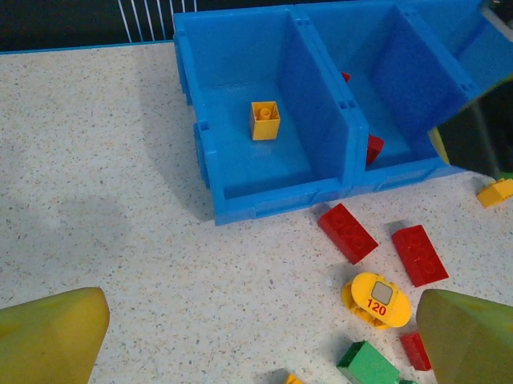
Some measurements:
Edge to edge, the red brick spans 3.7 centimeters.
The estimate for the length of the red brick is 6.3 centimeters.
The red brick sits 35.1 centimeters from the camera.
